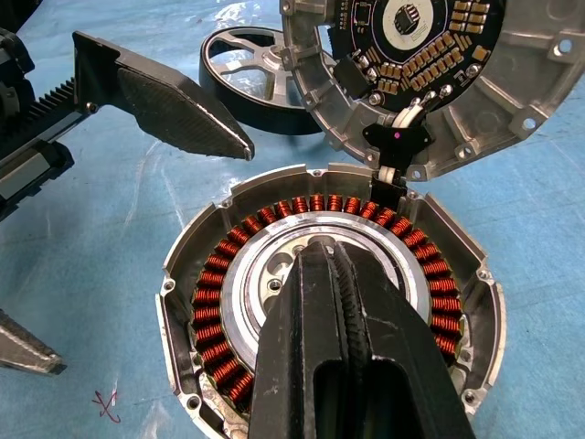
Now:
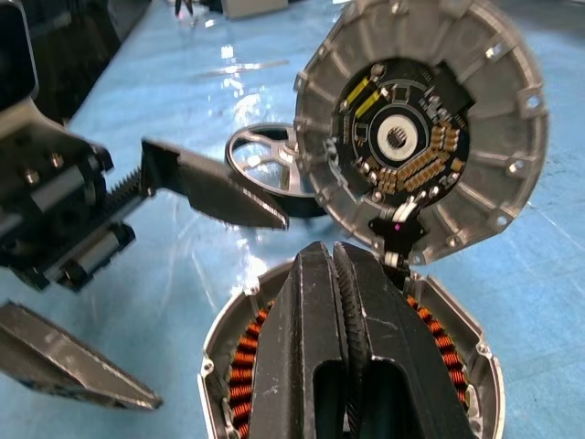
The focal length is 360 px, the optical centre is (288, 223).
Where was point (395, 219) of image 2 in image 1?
[395, 125]
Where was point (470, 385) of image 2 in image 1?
[463, 315]
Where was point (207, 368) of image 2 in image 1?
[167, 287]
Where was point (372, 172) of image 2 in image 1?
[372, 68]
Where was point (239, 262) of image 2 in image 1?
[215, 180]
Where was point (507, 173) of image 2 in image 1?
[550, 57]
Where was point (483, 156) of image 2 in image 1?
[519, 35]
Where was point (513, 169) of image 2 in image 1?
[557, 52]
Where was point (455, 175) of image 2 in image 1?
[477, 66]
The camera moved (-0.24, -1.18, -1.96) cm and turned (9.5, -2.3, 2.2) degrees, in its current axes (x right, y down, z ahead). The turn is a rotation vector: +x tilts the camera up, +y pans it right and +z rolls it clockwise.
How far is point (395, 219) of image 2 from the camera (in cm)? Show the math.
Match in image 1: (395, 125)
Lens distortion: small
Corrected for the turn = (395, 125) rotated by (-9.5, 2.3, -2.2) degrees = (405, 182)
Shift in y = 182 − 219 = -37 px
Pixels from centre = 182 − 223 = -41 px
Depth = (focal length × move down − pixels from centre × move ahead) ÷ shift = (360 × (-1.18) − (-41) × (-1.96)) ÷ (-37) = (-424.8 − 80.36) ÷ (-37) = -505.16 ÷ (-37) = 13.7 cm
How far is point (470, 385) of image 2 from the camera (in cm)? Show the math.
Match in image 1: (463, 315)
Lens distortion: small
Corrected for the turn = (463, 315) rotated by (-9.5, 2.3, -2.2) degrees = (497, 377)
Shift in x = 497 − 470 = 27 px
Pixels from centre = 497 − 288 = 209 px
Depth = (focal length × move right − pixels from centre × move ahead) ÷ shift = (360 × (-0.24) − 209 × (-1.96)) ÷ 27 = (-86.4 − (-409.64)) ÷ 27 = 323.24 ÷ 27 = 12.0 cm
